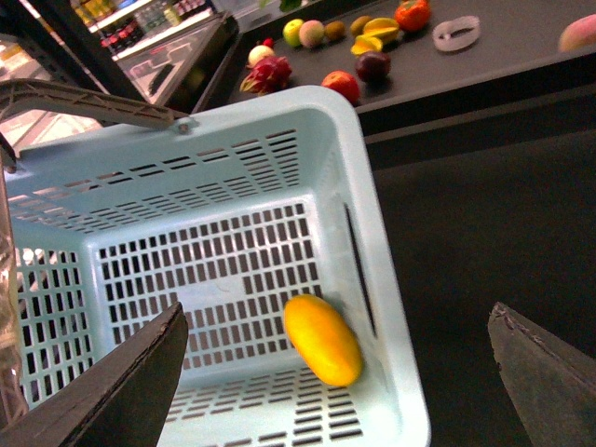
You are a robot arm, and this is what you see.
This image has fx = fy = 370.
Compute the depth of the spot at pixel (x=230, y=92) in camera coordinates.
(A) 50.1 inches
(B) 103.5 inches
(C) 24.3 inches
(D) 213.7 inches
(A) 50.1 inches
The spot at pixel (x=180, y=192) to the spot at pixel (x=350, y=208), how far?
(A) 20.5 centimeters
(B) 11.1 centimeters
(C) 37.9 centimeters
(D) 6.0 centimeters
(A) 20.5 centimeters
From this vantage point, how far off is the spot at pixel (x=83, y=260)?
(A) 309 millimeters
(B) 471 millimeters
(B) 471 millimeters
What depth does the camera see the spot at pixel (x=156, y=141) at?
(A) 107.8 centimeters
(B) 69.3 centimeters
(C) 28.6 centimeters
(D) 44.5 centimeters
(C) 28.6 centimeters
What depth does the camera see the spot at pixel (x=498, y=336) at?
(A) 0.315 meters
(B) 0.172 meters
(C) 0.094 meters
(C) 0.094 meters
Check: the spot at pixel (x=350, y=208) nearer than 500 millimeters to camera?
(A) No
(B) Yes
(B) Yes
